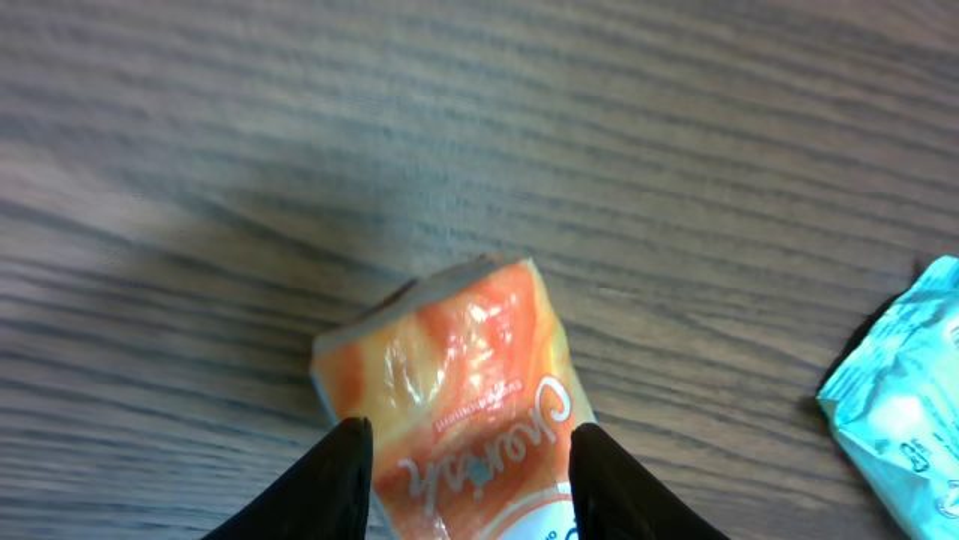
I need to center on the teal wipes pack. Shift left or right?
right
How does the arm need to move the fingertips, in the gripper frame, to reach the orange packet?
right by 2 mm, down by 9 mm, forward by 8 mm
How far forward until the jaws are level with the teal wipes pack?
54 mm
